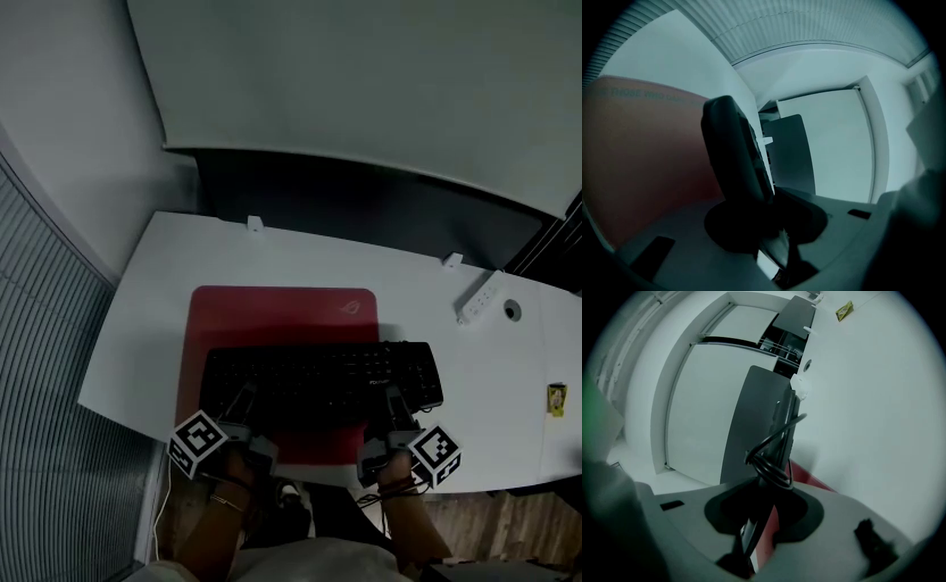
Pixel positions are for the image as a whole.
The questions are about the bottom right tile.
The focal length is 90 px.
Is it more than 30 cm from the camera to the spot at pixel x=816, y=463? No
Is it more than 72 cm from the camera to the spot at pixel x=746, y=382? No
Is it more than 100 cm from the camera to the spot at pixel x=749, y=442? No
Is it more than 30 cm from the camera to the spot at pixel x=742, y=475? Yes
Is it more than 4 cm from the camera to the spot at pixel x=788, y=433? Yes
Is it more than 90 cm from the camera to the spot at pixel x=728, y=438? No
